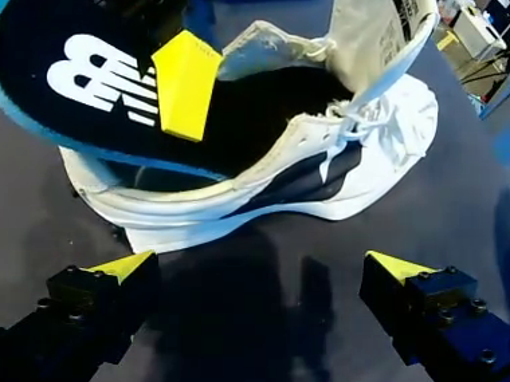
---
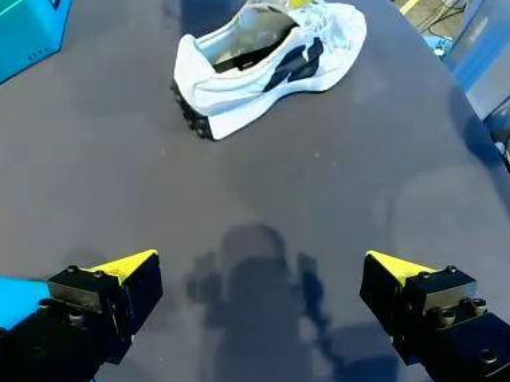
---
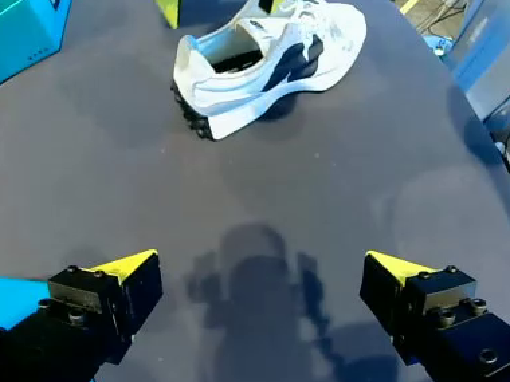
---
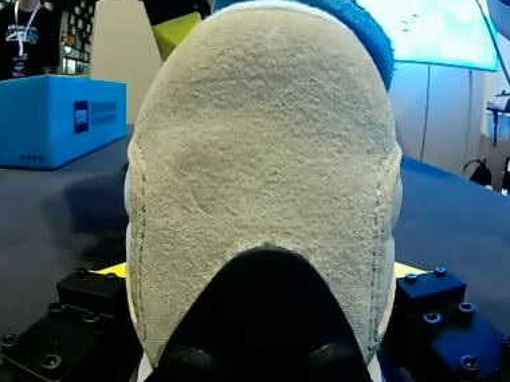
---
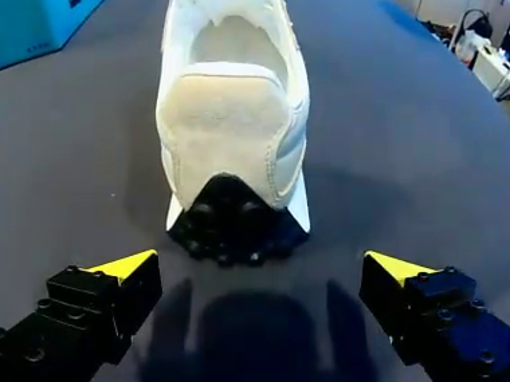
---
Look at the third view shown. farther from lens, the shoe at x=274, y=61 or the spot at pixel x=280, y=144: The spot at pixel x=280, y=144.
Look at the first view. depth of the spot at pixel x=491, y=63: 1.456 m.
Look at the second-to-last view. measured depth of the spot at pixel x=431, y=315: 0.072 m.
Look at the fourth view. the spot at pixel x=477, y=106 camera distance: 2.100 m.
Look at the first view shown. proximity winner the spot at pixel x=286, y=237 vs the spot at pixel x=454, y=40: The spot at pixel x=286, y=237.
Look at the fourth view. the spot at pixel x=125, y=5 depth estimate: 2.032 m.
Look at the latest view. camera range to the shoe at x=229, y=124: 0.107 m.
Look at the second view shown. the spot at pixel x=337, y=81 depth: 0.356 m.
